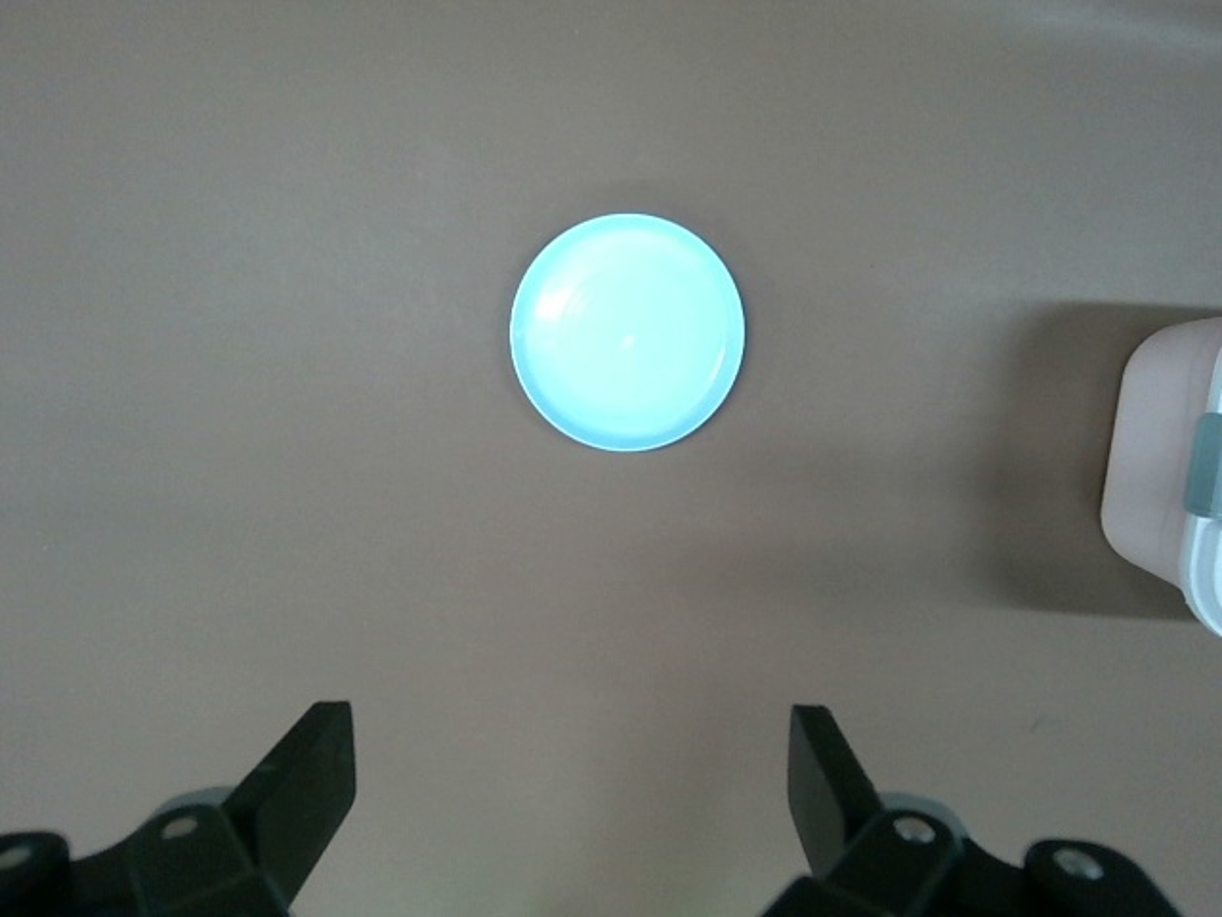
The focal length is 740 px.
Judging by the image, how wide do you think the light blue plate at [625, 325] is? Roughly is fine.
19 centimetres
